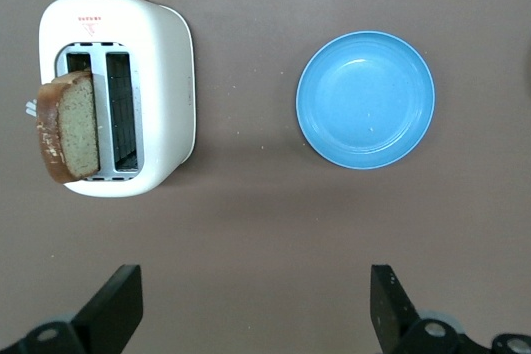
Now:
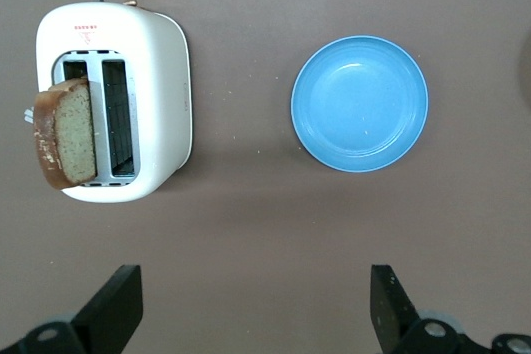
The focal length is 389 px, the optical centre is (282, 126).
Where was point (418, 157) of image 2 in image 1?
[423, 155]
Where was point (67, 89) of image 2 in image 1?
[70, 81]
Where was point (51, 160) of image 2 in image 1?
[54, 154]
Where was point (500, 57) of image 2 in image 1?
[508, 54]
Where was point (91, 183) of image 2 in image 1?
[94, 177]
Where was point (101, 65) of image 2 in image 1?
[105, 57]
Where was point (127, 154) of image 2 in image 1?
[130, 148]
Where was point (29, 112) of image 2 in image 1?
[31, 105]
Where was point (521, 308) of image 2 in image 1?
[524, 307]
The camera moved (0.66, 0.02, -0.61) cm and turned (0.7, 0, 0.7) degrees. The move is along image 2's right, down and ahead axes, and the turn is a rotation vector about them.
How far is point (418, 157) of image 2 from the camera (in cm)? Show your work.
In image 1: (423, 155)
Lens distortion: small
Corrected for the turn = (423, 155) rotated by (-0.7, 0, -0.7) degrees = (424, 158)
Parallax in x = 424 - 418 = 6 px, too small to triangulate
Depth by eye ≈ 59.6 cm
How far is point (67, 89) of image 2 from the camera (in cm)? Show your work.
In image 1: (70, 81)
Lens distortion: small
Corrected for the turn = (70, 81) rotated by (-0.7, 0, -0.7) degrees = (70, 88)
Parallax in x = 70 - 67 = 3 px, too small to triangulate
Depth by eye ≈ 38.1 cm
